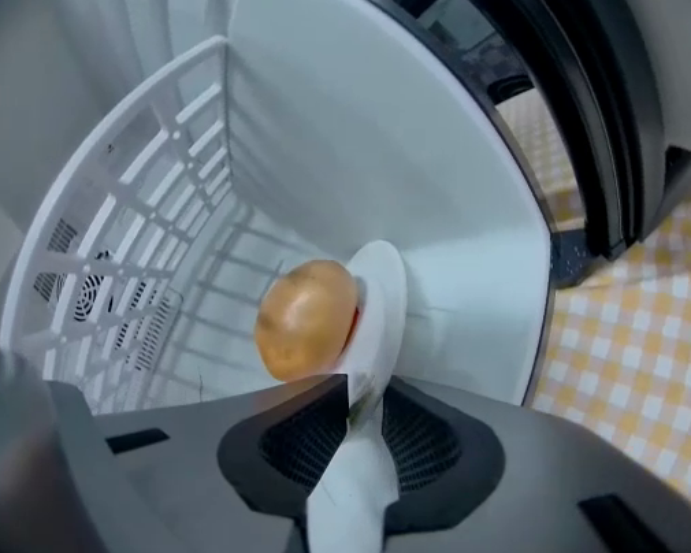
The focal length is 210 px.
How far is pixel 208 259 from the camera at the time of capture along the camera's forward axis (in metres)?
0.198

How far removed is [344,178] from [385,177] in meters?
0.026

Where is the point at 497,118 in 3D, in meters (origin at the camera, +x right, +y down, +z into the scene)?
(0.058, -0.062, 0.057)

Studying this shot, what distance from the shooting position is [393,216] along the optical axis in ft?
0.418

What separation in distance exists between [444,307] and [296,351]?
0.099 m

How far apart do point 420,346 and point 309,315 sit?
72mm

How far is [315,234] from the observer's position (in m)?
0.208

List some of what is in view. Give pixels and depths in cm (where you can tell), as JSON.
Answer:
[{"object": "plate", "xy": [381, 301]}, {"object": "orange", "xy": [309, 319], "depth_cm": 13.0}]

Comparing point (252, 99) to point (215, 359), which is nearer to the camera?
point (252, 99)

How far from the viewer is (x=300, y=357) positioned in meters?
0.133

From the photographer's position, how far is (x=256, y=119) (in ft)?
0.311

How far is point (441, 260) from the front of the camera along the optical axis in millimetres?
130

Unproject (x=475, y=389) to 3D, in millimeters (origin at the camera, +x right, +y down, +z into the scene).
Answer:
(60, 53, 78)

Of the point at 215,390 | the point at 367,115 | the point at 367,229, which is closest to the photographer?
the point at 367,115

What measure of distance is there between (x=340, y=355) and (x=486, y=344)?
0.306 ft

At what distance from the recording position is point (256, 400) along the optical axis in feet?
0.237

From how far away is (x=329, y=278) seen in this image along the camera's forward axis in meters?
0.134

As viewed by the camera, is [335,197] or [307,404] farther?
[335,197]
